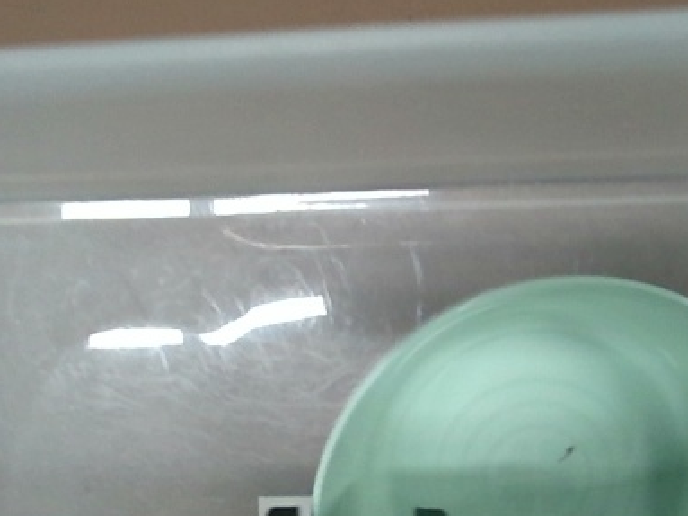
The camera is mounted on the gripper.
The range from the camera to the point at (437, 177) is 8.0 in.
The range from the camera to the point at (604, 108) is 5.8 in.
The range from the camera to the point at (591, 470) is 7.2 in.
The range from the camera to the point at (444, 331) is 6.7 in.
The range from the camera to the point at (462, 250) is 8.1 in.
